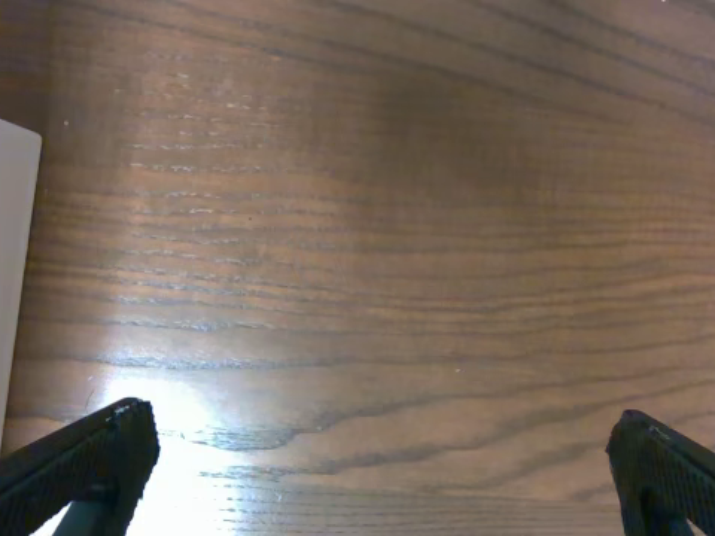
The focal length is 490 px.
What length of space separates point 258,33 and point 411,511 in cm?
23.6

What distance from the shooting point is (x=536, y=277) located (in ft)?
0.771

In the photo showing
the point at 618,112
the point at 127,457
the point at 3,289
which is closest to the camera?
the point at 127,457

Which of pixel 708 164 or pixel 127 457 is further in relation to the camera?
pixel 708 164

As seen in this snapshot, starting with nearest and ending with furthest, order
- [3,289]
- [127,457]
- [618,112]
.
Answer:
[127,457] → [3,289] → [618,112]

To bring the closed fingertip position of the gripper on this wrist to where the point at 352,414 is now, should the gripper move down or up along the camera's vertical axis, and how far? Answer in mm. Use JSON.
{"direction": "down", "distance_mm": 35}

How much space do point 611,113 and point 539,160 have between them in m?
0.045

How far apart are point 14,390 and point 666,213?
0.320m

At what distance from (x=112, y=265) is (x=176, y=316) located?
35 mm

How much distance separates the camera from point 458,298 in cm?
23.2

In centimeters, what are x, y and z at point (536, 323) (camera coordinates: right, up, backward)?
(8.9, -2.8, -23.6)

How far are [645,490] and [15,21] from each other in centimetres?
27.4

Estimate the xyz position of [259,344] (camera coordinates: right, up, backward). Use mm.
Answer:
(-44, -35, -225)

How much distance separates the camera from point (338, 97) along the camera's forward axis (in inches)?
8.77

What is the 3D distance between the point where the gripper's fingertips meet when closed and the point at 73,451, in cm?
5.2

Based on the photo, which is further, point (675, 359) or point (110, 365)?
point (675, 359)

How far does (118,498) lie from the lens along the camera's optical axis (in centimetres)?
8.8

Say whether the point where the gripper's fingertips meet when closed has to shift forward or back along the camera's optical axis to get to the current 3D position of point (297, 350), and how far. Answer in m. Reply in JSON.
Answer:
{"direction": "forward", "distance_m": 0.132}

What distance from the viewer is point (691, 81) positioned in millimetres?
238

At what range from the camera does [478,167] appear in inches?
9.06

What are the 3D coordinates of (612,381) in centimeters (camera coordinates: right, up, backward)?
(13.1, -5.9, -24.2)

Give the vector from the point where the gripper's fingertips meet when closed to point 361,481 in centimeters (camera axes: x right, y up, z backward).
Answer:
(-0.2, -6.8, -13.7)

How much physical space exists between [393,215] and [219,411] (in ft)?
0.398

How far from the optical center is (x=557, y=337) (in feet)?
0.779

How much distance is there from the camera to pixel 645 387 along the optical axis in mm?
243

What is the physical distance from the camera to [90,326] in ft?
0.714

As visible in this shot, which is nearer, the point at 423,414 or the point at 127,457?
the point at 127,457
